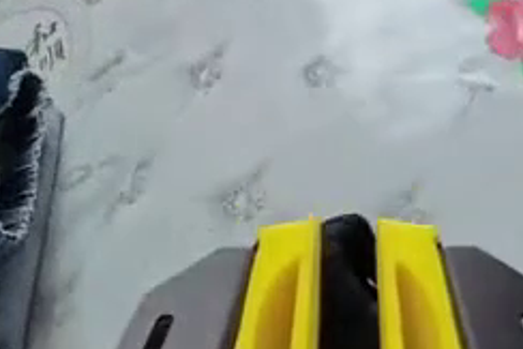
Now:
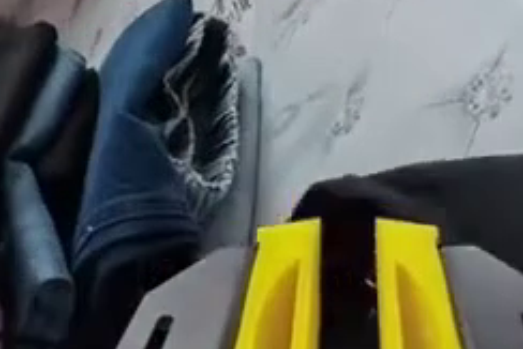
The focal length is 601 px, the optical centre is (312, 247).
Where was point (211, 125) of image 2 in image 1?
[13, 172]
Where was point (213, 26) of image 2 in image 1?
[29, 81]
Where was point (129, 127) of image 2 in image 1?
out of view
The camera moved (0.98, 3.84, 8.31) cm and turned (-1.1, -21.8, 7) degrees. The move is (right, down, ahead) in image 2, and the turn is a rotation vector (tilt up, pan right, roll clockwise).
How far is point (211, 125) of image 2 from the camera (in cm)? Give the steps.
Same point in image 1: (13, 172)
Lens distortion: too large to triangulate
Depth ~ 42.6 cm
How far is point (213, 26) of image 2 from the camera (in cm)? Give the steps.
Same point in image 1: (29, 81)
Lens distortion: too large to triangulate
Depth ~ 44.9 cm
